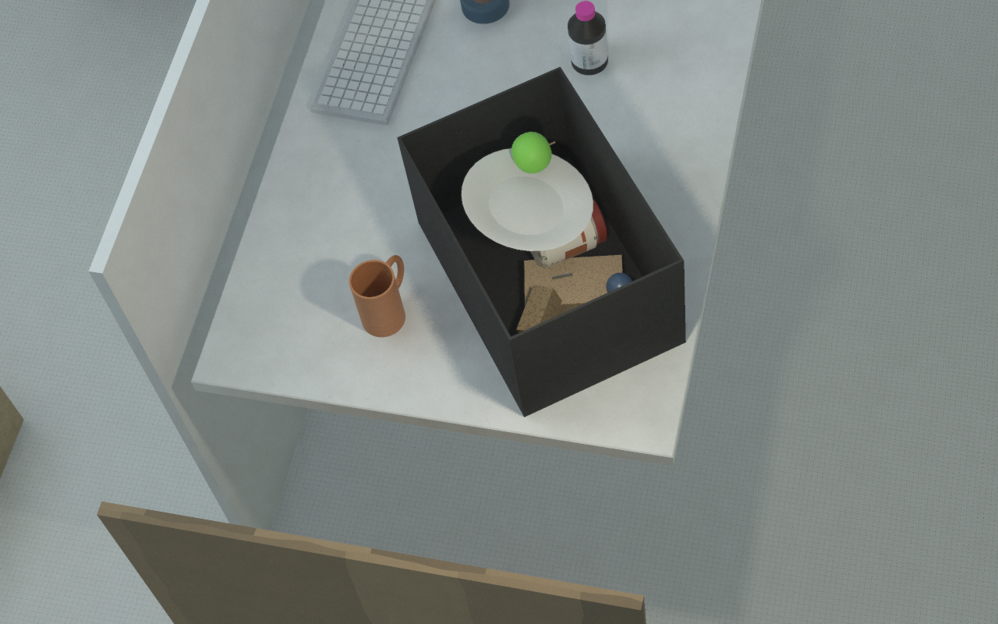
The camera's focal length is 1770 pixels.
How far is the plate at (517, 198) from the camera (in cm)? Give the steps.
Real span: about 18.7 cm
Opposite edges: (462, 191), (592, 209)
Apparent span = sqrt((592 - 462)^2 + (209 - 191)^2) = 131 px
Distance = focal length * real span / apparent span = 1770 * 18.7 / 131 = 252.7 cm
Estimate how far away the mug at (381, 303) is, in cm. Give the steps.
Real span: about 11.7 cm
Opposite edges: (373, 260), (388, 335)
Apparent span = sqrt((388 - 373)^2 + (335 - 260)^2) = 76 px
Distance = focal length * real span / apparent span = 1770 * 11.7 / 76 = 272.5 cm
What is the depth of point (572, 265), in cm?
258.6
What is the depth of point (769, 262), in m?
3.40
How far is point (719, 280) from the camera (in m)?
3.39
